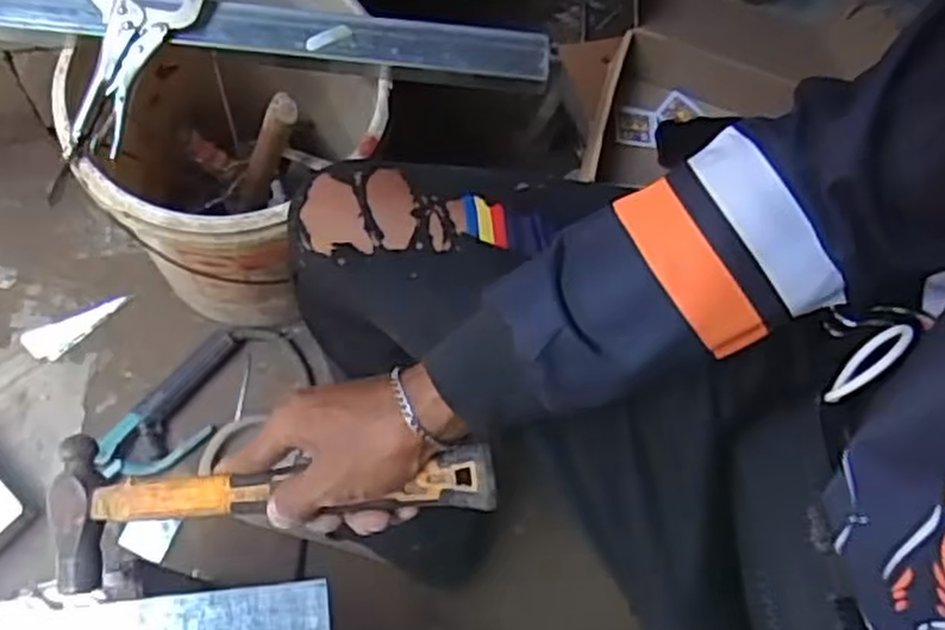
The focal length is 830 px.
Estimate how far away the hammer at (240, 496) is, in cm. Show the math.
Edge pixels: (52, 540), (491, 451)
True span across the view ~ 27.1 cm
Span in the image = sqrt((491 - 52)**2 + (540 - 451)**2) = 448 px
Depth = focal length * true span / span in the image = 830 * 27.1 / 448 = 50.2 cm
